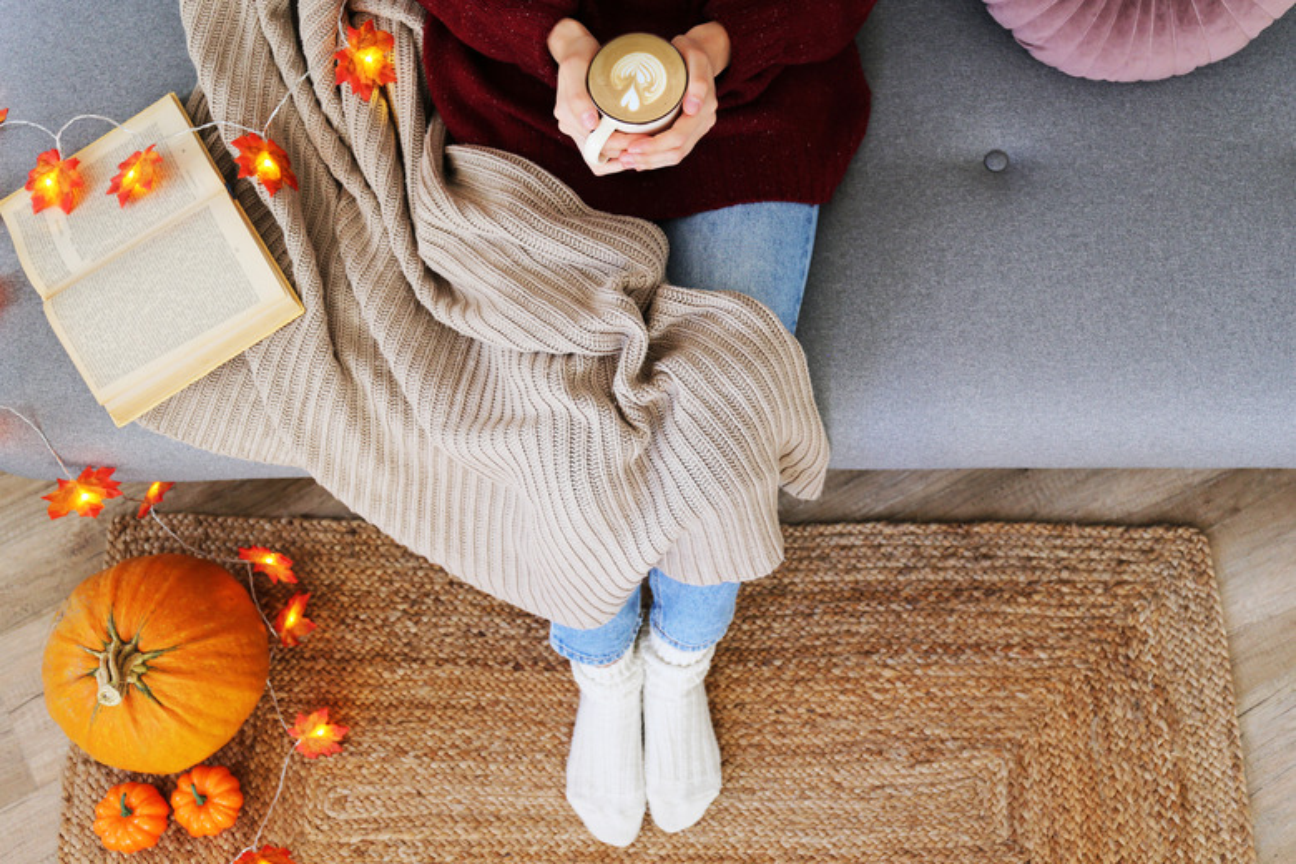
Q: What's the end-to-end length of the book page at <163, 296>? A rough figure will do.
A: Best guess, 21 cm.
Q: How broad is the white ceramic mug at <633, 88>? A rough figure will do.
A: roughly 8 cm
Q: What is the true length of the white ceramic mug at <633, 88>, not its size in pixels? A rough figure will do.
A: close to 11 cm
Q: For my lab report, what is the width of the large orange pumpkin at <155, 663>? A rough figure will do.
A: The large orange pumpkin at <155, 663>: about 25 cm.
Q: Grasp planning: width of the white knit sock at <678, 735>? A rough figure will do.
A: I'd say 8 cm.
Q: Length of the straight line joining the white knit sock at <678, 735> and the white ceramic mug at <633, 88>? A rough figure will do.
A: approx 76 cm
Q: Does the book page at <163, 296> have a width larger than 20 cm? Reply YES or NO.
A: NO
